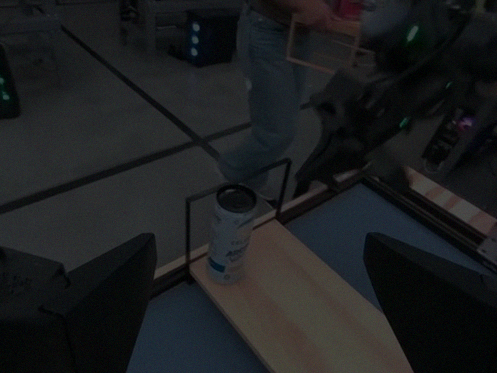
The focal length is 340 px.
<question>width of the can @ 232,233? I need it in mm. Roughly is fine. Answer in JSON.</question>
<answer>{"answer_mm": 54}</answer>
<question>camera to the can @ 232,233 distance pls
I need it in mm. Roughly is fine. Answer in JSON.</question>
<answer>{"answer_mm": 439}</answer>
